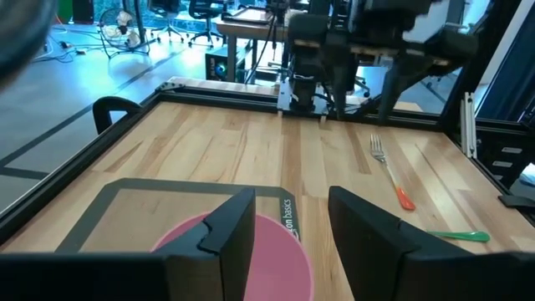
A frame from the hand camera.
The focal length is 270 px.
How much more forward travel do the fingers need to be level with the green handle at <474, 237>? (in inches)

9.1in

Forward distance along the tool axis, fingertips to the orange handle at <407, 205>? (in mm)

287mm

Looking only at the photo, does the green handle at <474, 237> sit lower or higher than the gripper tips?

lower

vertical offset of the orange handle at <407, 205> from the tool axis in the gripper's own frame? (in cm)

down: 17.4cm

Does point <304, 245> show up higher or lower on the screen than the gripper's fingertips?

lower

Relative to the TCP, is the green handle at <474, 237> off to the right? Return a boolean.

true

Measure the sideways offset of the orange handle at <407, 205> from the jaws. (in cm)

right: 21.3cm

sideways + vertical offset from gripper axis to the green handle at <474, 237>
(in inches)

right: 11.4in, down: 7.6in

